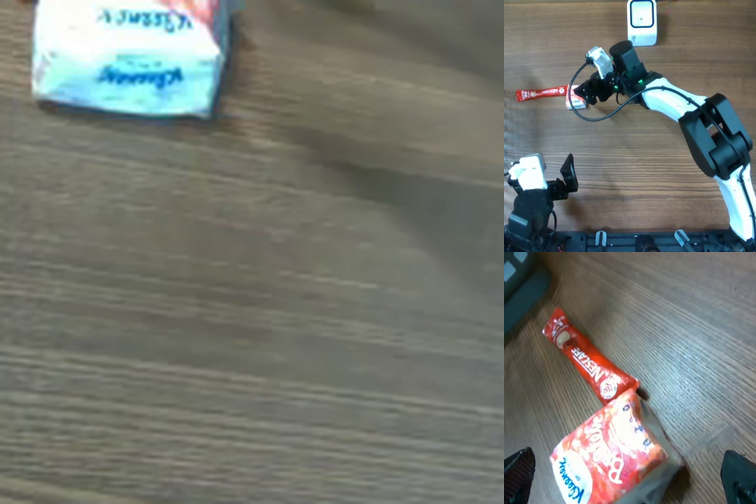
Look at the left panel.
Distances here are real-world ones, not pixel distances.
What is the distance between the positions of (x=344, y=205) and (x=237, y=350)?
0.218ft

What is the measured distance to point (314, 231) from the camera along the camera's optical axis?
316 mm

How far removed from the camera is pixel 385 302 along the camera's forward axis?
0.31 m

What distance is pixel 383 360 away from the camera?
29.8 cm

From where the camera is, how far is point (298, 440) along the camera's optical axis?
0.903ft

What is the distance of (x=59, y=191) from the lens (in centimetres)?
29.2

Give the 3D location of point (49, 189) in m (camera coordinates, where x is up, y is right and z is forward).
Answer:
(0.018, -0.057, 0.292)

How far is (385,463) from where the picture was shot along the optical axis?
0.28 meters

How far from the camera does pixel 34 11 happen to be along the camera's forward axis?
32.8 centimetres

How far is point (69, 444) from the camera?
0.827 ft

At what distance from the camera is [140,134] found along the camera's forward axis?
0.32 metres

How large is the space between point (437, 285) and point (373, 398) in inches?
1.85

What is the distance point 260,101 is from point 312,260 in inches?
2.38

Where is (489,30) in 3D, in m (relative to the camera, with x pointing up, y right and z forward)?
(0.082, 0.085, 0.400)

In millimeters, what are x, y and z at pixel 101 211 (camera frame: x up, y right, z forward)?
(11, -43, 294)
